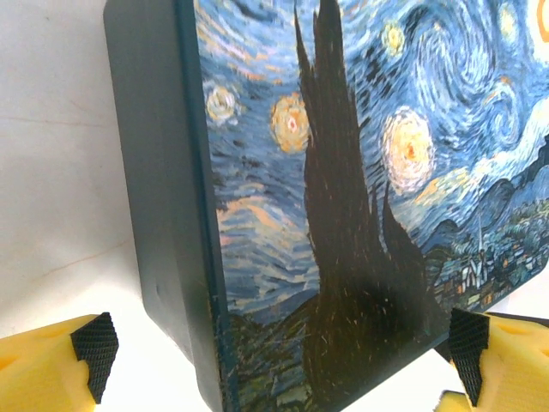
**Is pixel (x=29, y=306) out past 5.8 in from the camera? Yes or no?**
no

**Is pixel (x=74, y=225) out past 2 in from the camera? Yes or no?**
yes

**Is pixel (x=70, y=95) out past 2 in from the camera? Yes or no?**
yes

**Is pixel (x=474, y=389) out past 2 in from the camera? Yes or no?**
yes

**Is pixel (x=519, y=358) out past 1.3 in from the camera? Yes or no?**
yes

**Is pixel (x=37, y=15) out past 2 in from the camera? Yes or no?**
yes

